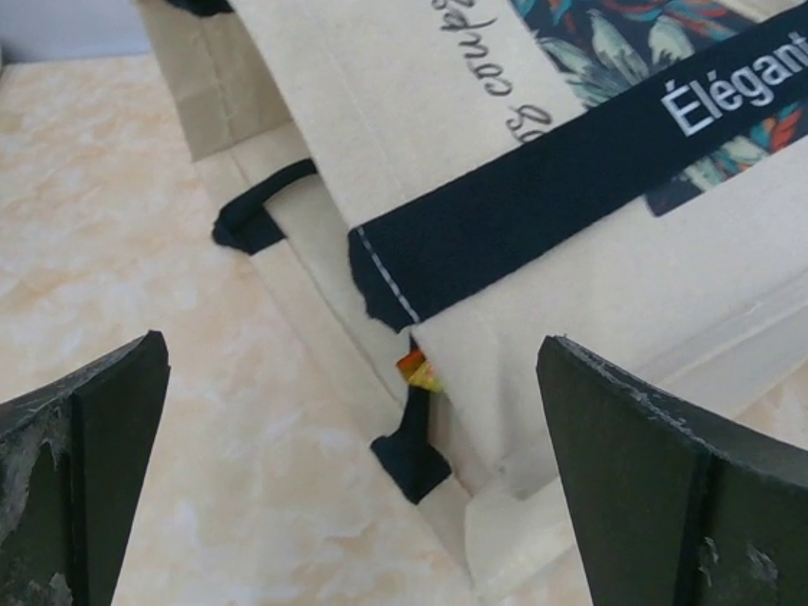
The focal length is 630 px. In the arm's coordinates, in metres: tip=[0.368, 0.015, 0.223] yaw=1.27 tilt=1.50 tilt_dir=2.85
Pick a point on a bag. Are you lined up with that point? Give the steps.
Bag: at (392, 43)
Spot straight below the gripper: (424, 544)
Error right in the image ≈ 0.011 m (measured parallel to the ground, though from here the point appears left of the landing spot)
Error up in the image ≈ 0.129 m
Image right, in the arm's axes = (cos(yaw), sin(yaw)) = (cos(1.27), sin(1.27)) = (0.296, 0.955)
Image up, in the arm's axes = (-sin(yaw), cos(yaw)) = (-0.955, 0.296)
Move = error right × image right + error up × image up = 0.011 × (0.296, 0.955) + 0.129 × (-0.955, 0.296) = (-0.120, 0.049) m
New position = tip + move = (0.368, 0.015) + (-0.120, 0.049) = (0.248, 0.064) m
Length of the move = √((-0.120)² + 0.049²) = 0.130 m
Lined up (within 0.02 m)? 0.130 ≥ 0.02, so no
